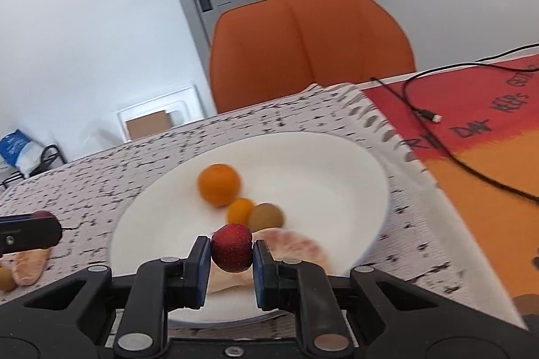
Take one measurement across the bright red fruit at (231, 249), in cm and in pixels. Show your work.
Actual span ≈ 1.9 cm
Opposite edges: (231, 224), (231, 272)
Apparent span = 272 − 224 = 48 px
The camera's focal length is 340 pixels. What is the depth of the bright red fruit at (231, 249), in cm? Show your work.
Depth = focal length × actual span ÷ apparent span = 340 × 1.9 ÷ 48 = 13.5 cm
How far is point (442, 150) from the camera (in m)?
0.28
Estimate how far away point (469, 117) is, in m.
0.31
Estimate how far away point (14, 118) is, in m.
1.79
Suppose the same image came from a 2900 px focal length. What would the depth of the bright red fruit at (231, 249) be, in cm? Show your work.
Depth = focal length × actual span ÷ apparent span = 2900 × 1.9 ÷ 48 = 114.8 cm
